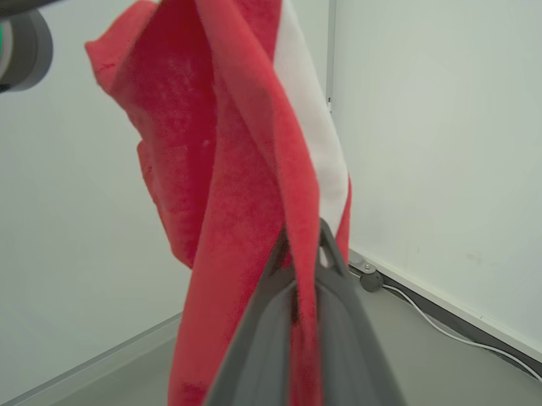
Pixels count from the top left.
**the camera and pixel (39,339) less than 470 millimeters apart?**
no

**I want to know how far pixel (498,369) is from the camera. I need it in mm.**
about 583 millimeters

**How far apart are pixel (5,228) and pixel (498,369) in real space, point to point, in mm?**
about 875 millimeters

